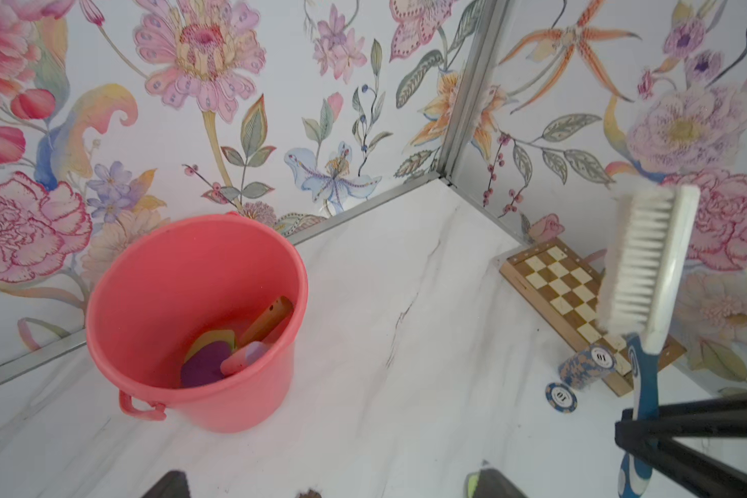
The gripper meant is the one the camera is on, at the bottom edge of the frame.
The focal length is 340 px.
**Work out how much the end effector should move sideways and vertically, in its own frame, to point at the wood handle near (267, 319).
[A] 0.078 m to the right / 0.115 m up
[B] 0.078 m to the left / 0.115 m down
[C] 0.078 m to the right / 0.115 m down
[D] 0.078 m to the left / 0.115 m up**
B

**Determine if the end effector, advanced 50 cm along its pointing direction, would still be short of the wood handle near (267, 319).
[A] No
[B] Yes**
A

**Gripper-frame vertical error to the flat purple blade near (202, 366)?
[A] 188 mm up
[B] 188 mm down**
B

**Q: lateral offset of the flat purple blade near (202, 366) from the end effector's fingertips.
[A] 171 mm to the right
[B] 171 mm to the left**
B

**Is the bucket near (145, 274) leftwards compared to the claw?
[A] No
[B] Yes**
B

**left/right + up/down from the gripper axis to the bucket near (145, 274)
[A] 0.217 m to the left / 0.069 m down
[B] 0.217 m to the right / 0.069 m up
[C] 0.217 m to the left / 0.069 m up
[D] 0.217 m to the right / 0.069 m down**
A

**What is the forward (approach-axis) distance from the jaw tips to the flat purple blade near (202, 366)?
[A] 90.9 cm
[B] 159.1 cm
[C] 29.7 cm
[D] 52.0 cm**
C

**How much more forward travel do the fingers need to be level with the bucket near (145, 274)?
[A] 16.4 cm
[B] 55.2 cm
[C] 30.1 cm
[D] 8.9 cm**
C

